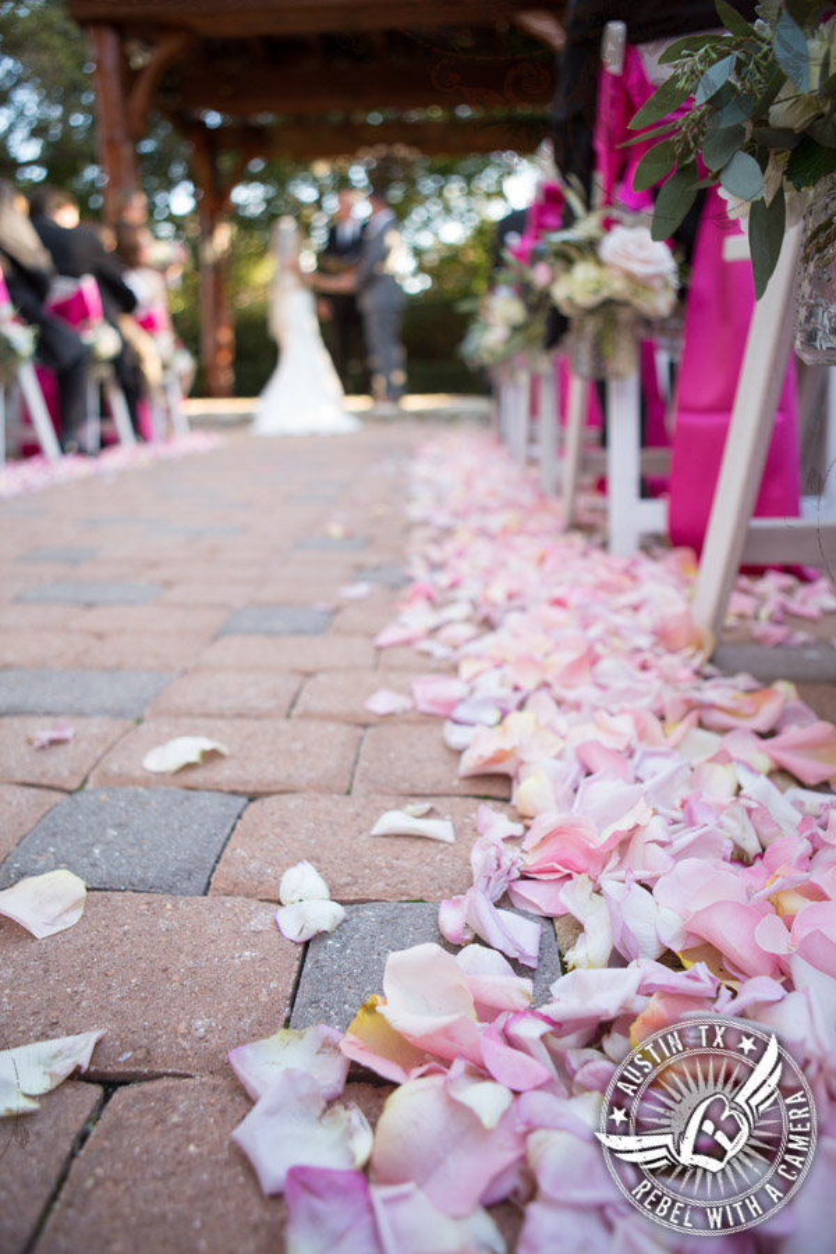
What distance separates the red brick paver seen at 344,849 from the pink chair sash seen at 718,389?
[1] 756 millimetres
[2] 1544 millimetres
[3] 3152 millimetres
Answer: [1] 756 millimetres
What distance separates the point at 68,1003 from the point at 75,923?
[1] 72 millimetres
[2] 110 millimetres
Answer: [1] 72 millimetres
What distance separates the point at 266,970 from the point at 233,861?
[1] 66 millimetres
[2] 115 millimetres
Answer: [2] 115 millimetres
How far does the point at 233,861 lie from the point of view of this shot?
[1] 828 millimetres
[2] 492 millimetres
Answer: [1] 828 millimetres
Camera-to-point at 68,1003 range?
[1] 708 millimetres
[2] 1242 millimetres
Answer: [1] 708 millimetres
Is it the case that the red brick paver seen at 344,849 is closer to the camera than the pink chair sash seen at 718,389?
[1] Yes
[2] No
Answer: [1] Yes
